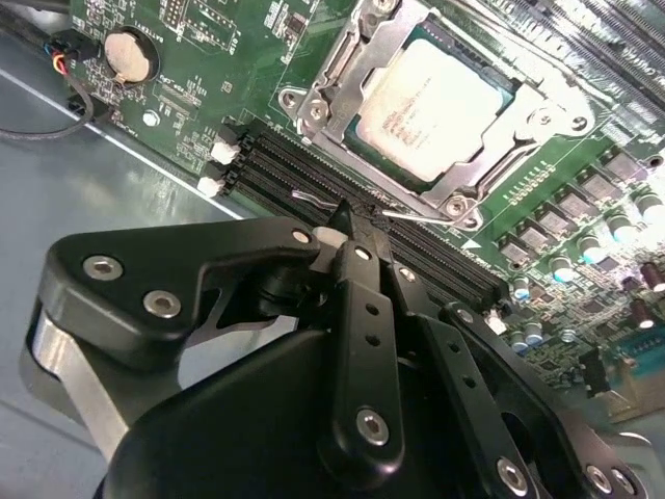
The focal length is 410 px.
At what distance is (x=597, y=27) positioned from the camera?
12.8cm

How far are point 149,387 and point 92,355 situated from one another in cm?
1.1

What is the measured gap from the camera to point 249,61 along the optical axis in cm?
16.3

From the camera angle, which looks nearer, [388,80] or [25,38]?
[388,80]

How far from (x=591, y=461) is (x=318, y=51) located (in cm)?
14.8

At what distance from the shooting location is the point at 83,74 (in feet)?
0.607

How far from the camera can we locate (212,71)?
0.169 m

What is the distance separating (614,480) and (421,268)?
12.9cm

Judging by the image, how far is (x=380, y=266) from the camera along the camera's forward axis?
5.04 inches

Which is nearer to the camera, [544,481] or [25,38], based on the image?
[544,481]

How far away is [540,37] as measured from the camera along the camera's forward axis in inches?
5.24

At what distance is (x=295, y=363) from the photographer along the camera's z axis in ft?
0.252

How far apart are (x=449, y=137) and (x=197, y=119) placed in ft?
0.360

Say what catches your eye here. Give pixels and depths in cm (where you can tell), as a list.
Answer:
- green motherboard (198,43): 16.3 cm
- cpu cover (516,109): 14.3 cm
- round coin battery (128,54): 16.7 cm
- thin wire locking lever (416,217)

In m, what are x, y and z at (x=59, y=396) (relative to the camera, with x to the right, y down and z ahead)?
(-0.050, 0.027, 0.075)

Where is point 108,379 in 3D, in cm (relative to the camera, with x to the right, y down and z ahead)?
(-3.5, 2.1, 6.4)

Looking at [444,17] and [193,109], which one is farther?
[193,109]

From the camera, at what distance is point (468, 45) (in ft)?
0.450
